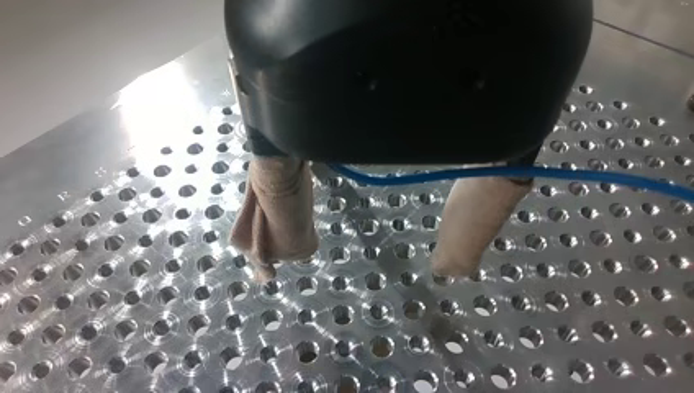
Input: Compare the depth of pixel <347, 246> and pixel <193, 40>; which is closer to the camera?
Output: pixel <347, 246>
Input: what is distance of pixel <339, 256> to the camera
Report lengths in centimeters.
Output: It's roughly 21.7 centimetres from the lens.
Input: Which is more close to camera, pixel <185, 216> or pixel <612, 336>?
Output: Pretty sure it's pixel <612, 336>.
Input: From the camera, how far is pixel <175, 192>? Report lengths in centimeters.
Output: Roughly 24.0 centimetres.
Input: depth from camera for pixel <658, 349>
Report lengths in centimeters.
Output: About 18.5 centimetres.
